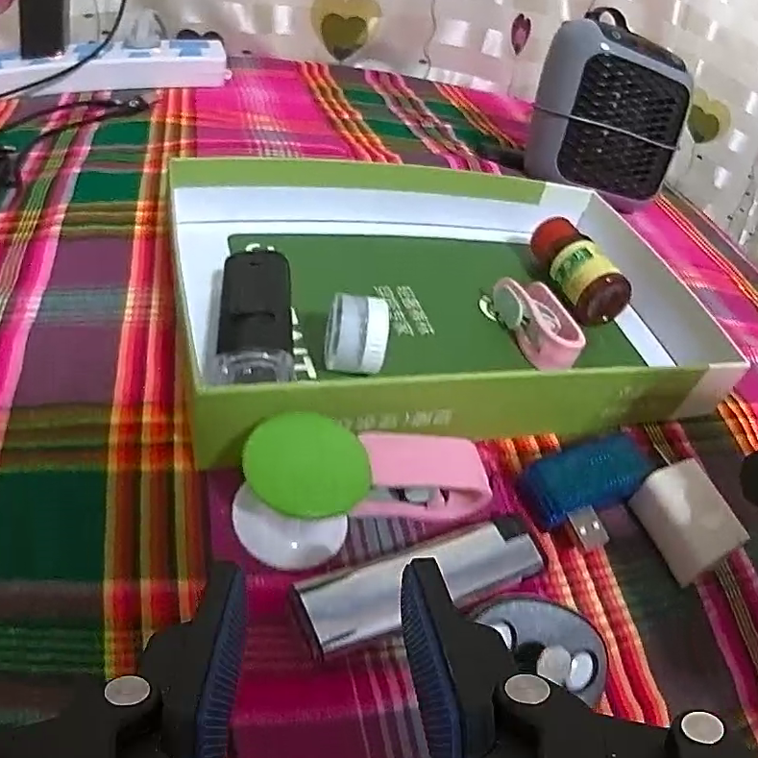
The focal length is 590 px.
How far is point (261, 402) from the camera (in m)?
0.16
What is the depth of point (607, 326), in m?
0.27
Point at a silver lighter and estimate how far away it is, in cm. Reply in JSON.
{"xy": [360, 604], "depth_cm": 14.7}
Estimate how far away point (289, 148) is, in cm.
33.6
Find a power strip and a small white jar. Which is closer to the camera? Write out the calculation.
Power strip: pixel (173, 66), depth ≈ 39.0 cm
Small white jar: pixel (359, 334), depth ≈ 19.5 cm
Compare the depths: 19.5 < 39.0
Closer to the camera: small white jar
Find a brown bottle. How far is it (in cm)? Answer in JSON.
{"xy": [580, 272], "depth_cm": 24.9}
